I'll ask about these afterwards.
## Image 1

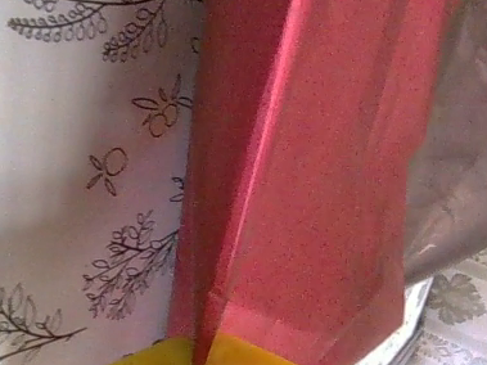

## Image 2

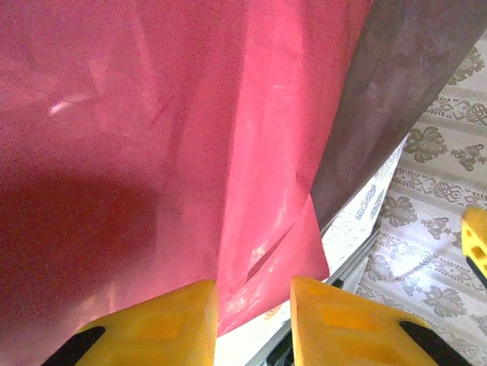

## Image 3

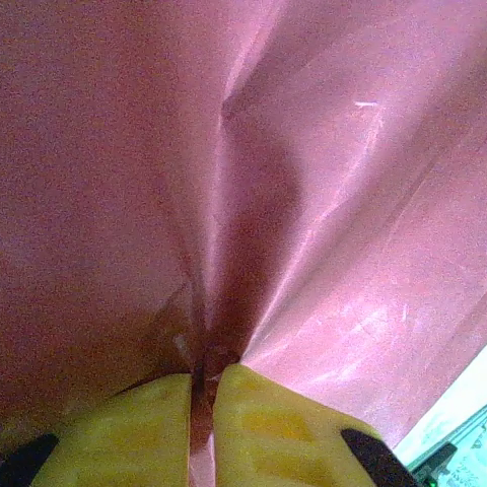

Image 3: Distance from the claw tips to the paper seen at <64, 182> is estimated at 0.062 m.
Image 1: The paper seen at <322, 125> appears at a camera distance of 0.151 m.
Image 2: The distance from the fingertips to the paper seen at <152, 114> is 0.066 m.
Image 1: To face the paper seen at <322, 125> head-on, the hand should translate 0.039 m right and 0.020 m up.
